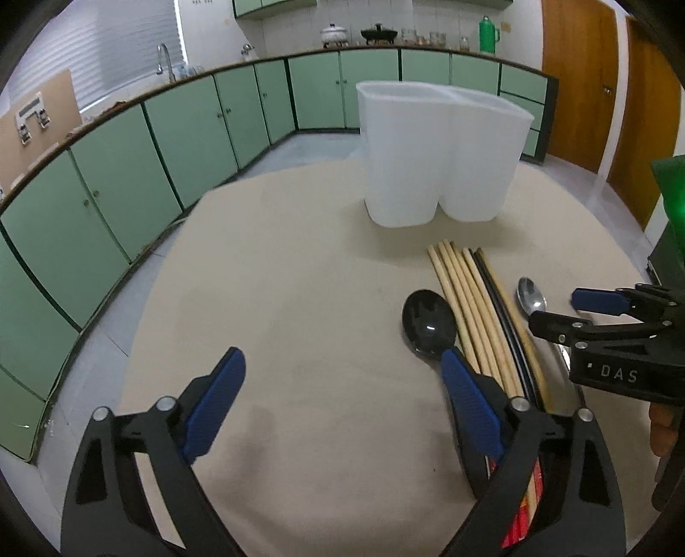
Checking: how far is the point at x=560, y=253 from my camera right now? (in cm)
Around 20 centimeters.
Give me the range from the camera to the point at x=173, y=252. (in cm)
Around 25 centimeters.
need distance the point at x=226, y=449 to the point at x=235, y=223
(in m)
Around 0.22 meters.
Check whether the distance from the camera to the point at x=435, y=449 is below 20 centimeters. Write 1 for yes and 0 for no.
1
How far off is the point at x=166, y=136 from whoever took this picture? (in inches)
Around 38 inches.
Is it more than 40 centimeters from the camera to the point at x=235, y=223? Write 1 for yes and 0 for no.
0
